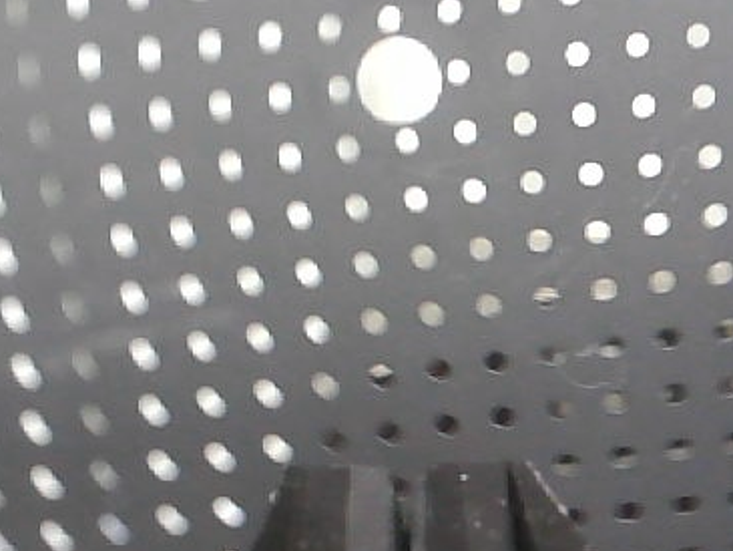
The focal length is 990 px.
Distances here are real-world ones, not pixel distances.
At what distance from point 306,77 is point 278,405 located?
0.09m

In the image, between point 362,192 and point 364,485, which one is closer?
point 364,485

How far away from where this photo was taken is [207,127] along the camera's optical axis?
0.888 ft

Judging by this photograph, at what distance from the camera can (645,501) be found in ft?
0.92

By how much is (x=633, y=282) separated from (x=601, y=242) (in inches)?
0.57

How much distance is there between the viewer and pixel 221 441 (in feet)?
0.92

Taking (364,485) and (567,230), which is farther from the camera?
(567,230)

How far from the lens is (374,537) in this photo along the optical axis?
97mm

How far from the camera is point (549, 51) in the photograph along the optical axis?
263mm

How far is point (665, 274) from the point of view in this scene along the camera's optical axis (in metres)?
0.27

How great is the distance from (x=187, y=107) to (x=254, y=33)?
0.03 meters

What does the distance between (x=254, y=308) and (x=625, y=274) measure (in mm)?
103

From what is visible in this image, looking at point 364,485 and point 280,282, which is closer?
point 364,485

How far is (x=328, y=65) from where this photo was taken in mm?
266

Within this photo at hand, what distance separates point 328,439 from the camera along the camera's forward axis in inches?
11.05

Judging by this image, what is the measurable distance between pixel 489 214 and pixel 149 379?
10.5cm

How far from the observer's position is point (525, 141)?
10.50 inches

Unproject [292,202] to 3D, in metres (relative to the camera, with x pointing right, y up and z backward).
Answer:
(-0.020, 0.020, -0.272)

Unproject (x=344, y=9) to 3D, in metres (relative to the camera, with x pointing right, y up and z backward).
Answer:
(-0.006, 0.070, -0.263)

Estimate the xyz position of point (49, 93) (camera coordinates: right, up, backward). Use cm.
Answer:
(-8.5, 4.9, -27.2)
